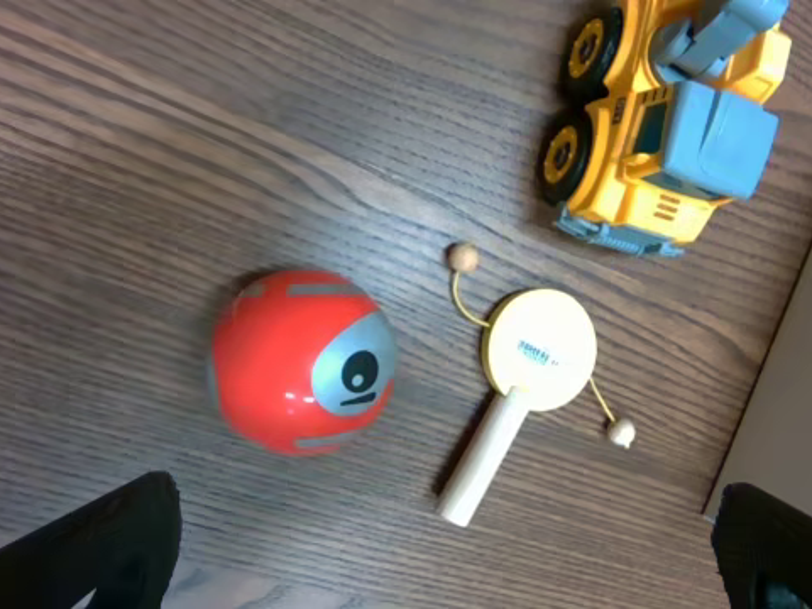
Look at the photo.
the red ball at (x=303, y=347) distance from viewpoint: 15.3 centimetres
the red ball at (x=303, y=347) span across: 5.3 centimetres
